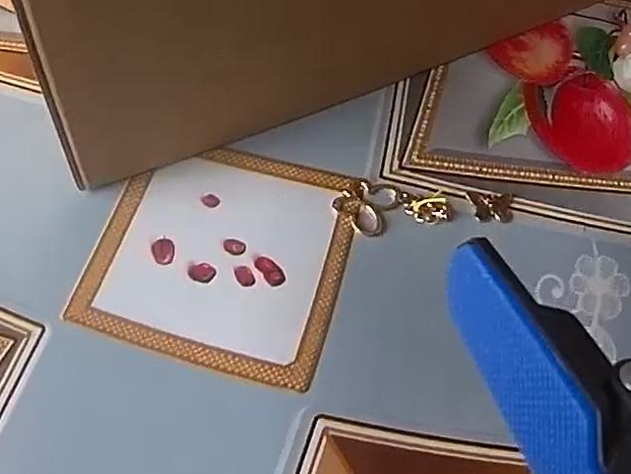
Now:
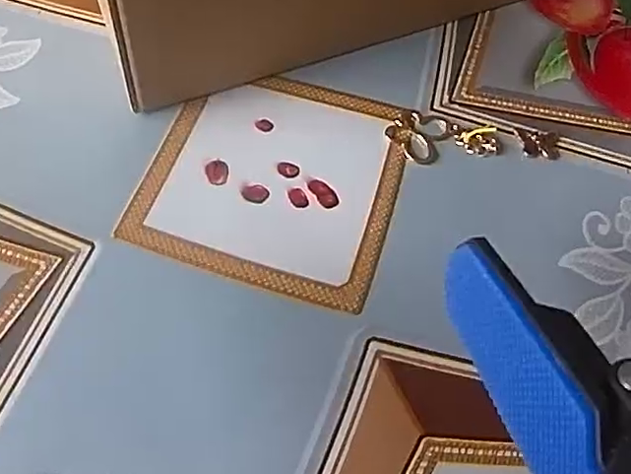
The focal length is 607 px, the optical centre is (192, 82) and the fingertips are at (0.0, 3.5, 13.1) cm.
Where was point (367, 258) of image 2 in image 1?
[314, 336]
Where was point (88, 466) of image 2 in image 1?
out of view
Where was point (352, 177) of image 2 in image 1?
[299, 253]
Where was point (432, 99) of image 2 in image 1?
[382, 165]
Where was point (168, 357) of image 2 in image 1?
[120, 437]
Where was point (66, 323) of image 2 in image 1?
[20, 406]
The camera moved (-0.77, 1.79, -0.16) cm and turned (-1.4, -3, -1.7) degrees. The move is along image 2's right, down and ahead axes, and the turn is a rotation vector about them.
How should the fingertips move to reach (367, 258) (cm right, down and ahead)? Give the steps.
Match in image 1: (314, 336)
Lens distortion: too large to triangulate
Depth: about 14.7 cm
Right of the camera: about 4.5 cm
Down from the camera: about 4.5 cm
Offset = (right, down, depth) - fingertips = (4.5, 4.5, 14.7) - (0.0, 3.5, 13.1) = (4.5, 1.0, 1.6) cm
If I closed now, would that point be between the fingertips? maybe
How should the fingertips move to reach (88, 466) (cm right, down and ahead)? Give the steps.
Match in image 1: out of view, so can't triangulate
Depth: about 11.7 cm
Right of the camera: about -2.4 cm
Down from the camera: about 8.8 cm
Offset = (right, down, depth) - fingertips = (-2.4, 8.8, 11.7) - (0.0, 3.5, 13.1) = (-2.4, 5.3, -1.4) cm
If I closed now, would that point be between the fingertips? no
